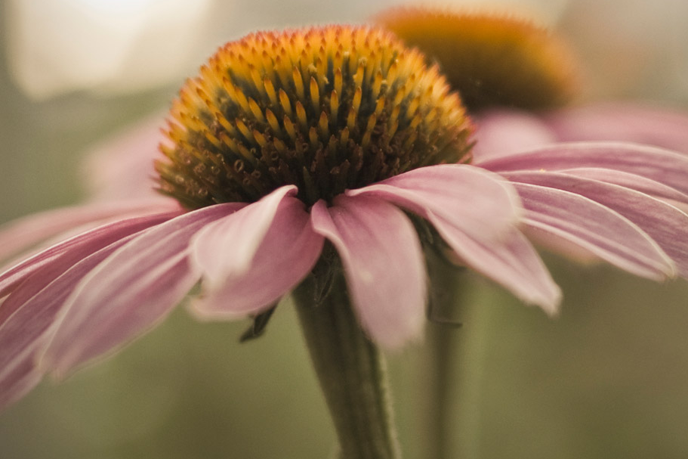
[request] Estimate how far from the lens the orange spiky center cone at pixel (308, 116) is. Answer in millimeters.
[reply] 100 millimeters.
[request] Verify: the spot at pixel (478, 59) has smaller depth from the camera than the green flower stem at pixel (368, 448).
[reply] Nope.
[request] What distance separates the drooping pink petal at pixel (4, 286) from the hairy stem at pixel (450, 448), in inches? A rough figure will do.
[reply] 3 inches.
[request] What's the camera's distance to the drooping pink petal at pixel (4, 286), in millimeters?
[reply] 88 millimeters.
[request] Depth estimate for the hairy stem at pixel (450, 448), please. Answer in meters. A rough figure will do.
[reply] 0.13 meters.
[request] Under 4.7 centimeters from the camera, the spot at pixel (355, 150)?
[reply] Nope.
